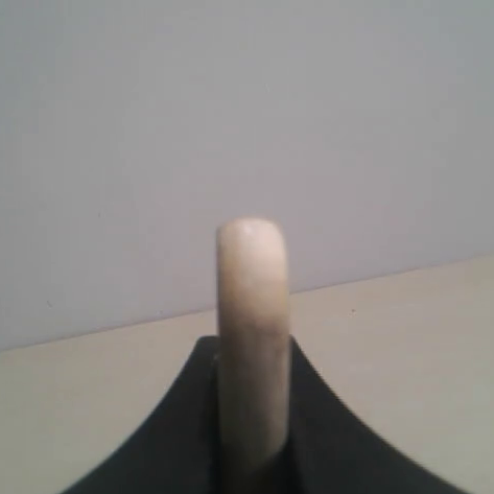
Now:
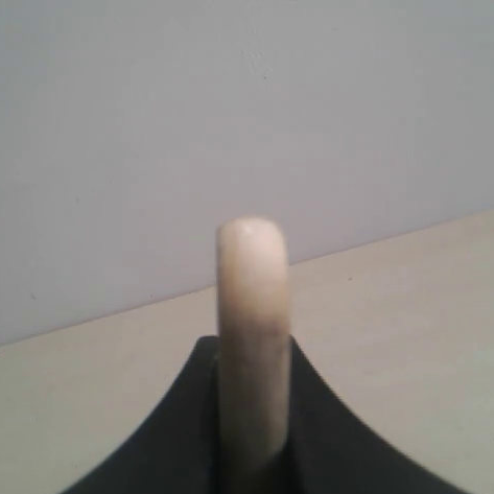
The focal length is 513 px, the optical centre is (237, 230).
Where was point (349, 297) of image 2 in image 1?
[351, 328]
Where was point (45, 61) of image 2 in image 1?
[79, 85]
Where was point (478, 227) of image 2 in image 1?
[484, 269]
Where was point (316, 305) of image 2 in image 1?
[319, 334]
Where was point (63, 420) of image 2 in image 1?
[67, 426]
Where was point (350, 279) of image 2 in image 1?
[354, 311]
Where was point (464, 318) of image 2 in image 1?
[460, 357]
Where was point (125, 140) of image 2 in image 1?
[148, 163]
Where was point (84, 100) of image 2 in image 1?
[112, 124]
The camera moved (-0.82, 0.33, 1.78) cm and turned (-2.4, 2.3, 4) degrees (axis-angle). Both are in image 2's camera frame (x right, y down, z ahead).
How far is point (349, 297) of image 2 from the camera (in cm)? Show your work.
Match in image 1: (351, 328)
Lens distortion: small
With the camera's turn undone = (351, 328) rotated by (2.4, -2.3, -4) degrees = (335, 298)
Shift in x = 335 − 349 = -14 px
Pixels from centre = 335 − 237 = 98 px
Depth = (focal length × move right − pixels from centre × move ahead) ÷ shift = (513 × (-0.82) − 98 × 1.78) ÷ (-14) = (-420.66 − 174.44) ÷ (-14) = -595.1 ÷ (-14) = 42.5 cm
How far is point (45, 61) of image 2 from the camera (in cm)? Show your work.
Match in image 1: (79, 85)
Lens distortion: small
With the camera's turn undone = (79, 85) rotated by (2.4, -2.3, -4) degrees = (43, 72)
Shift in y = 72 − 61 = 11 px
Pixels from centre = 72 − 230 = -158 px
Depth = (focal length × move down − pixels from centre × move ahead) ÷ shift = (513 × 0.33 − (-158) × 1.78) ÷ 11 = (169.29 − (-281.24)) ÷ 11 = 450.53 ÷ 11 = 41.0 cm
